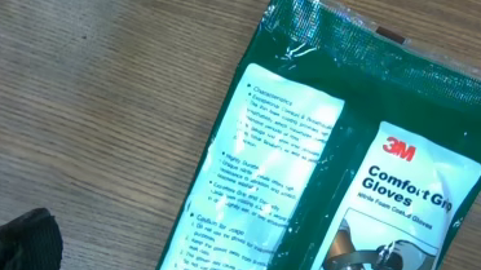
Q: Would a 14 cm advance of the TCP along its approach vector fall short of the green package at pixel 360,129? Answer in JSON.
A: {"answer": false}
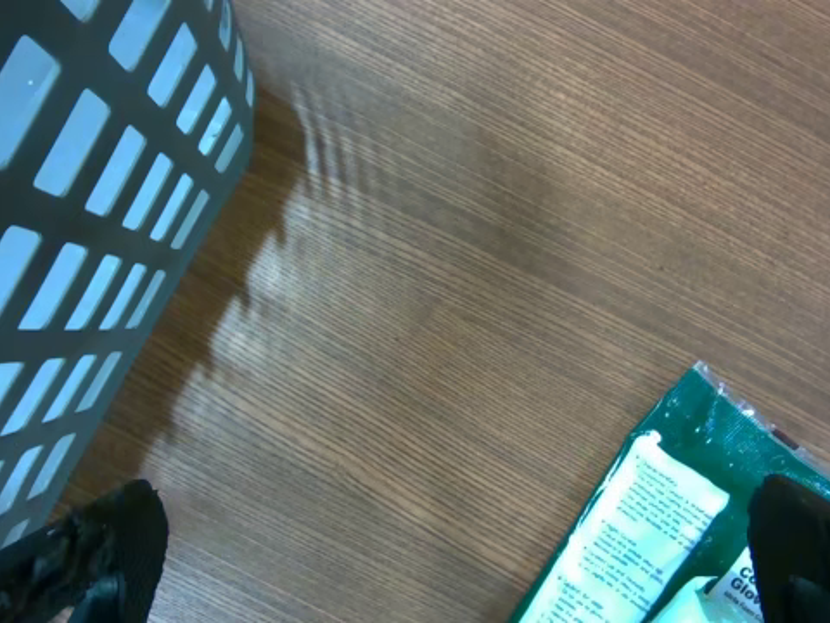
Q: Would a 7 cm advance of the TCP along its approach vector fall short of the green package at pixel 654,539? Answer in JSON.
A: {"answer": true}
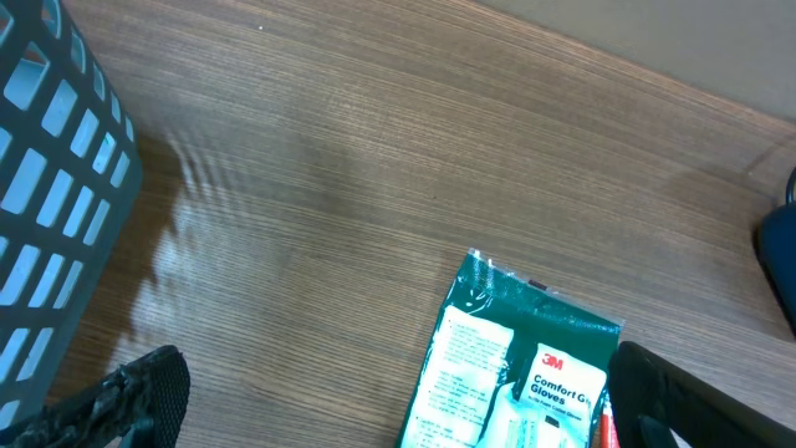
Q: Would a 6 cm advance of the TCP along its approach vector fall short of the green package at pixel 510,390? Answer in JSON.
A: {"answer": true}
